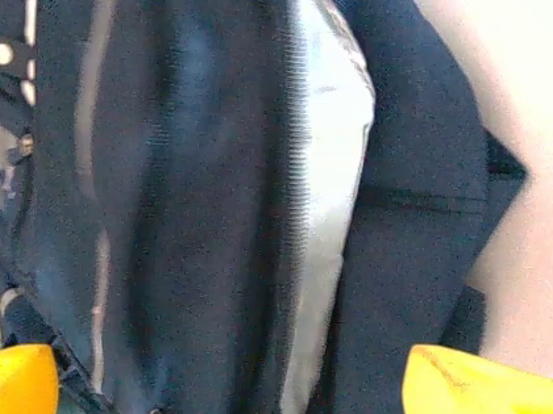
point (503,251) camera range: 0.209 meters
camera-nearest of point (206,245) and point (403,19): point (403,19)
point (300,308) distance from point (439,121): 0.087 meters
